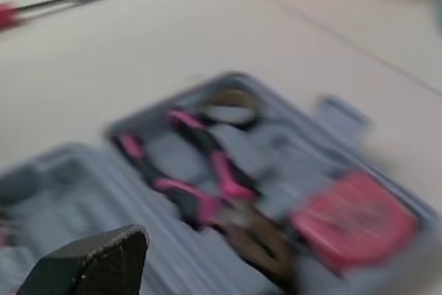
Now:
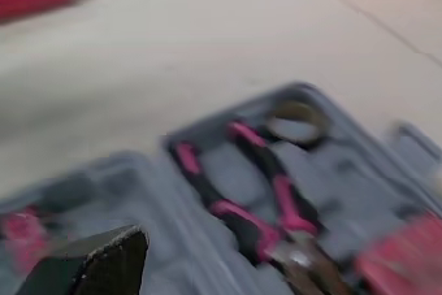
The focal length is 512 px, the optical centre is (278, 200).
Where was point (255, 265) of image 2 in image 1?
[197, 230]
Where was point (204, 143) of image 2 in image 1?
[146, 131]
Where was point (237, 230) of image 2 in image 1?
[179, 202]
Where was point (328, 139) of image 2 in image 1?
[263, 119]
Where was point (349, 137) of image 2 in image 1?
[282, 115]
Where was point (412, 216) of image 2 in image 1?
[343, 176]
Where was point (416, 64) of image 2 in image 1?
[344, 51]
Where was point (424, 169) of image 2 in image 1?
[351, 134]
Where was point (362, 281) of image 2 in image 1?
[298, 235]
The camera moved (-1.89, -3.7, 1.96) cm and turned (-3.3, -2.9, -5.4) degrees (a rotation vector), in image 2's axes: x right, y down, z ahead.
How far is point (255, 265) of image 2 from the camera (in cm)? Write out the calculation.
In image 1: (197, 230)
Lens distortion: small
Corrected for the turn = (197, 230) rotated by (3.3, 2.9, 5.4) degrees = (222, 194)
Disparity in y = 194 - 265 = -71 px
Pixels from centre = 194 - 200 = -6 px
Depth = (focal length * move down - pixels from centre * move ahead) / disparity = (512 * (-3.7) - (-6) * 1.96) / (-71) = (-1894.4 - (-11.76)) / (-71) = -1882.64 / (-71) = 26.5 cm
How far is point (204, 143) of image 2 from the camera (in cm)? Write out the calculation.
In image 1: (146, 131)
Lens distortion: small
Corrected for the turn = (146, 131) rotated by (3.3, 2.9, 5.4) degrees = (181, 91)
Disparity in y = 91 - 143 = -52 px
Pixels from centre = 91 - 200 = -109 px
Depth = (focal length * move down - pixels from centre * move ahead) / disparity = (512 * (-3.7) - (-109) * 1.96) / (-52) = (-1894.4 - (-213.64)) / (-52) = -1680.76 / (-52) = 32.3 cm
